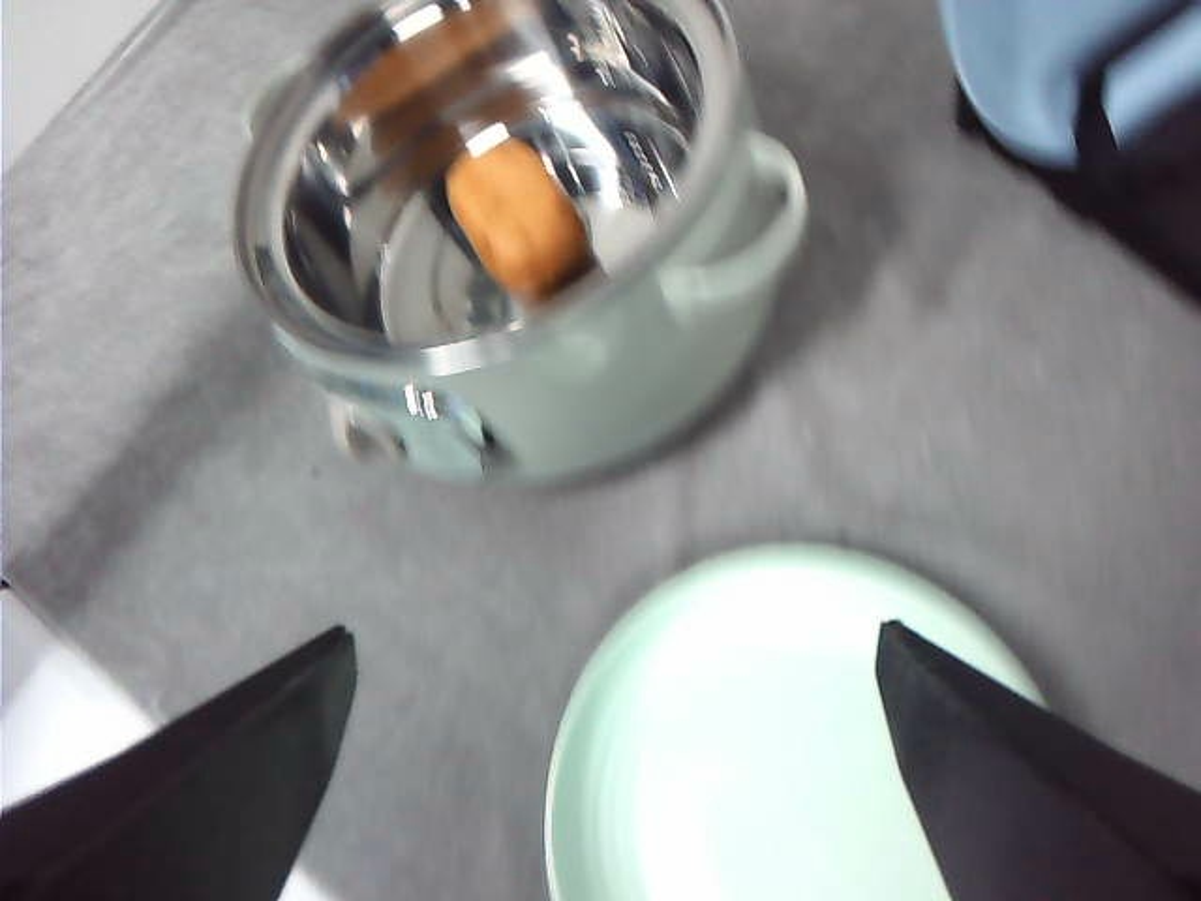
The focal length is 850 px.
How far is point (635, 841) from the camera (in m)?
0.351
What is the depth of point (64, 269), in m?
0.648
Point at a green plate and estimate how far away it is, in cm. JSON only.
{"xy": [789, 751], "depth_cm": 34.8}
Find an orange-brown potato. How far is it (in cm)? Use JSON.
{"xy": [520, 216], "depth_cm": 39.6}
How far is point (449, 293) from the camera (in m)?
0.471
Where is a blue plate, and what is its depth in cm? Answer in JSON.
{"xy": [1063, 66], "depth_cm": 39.4}
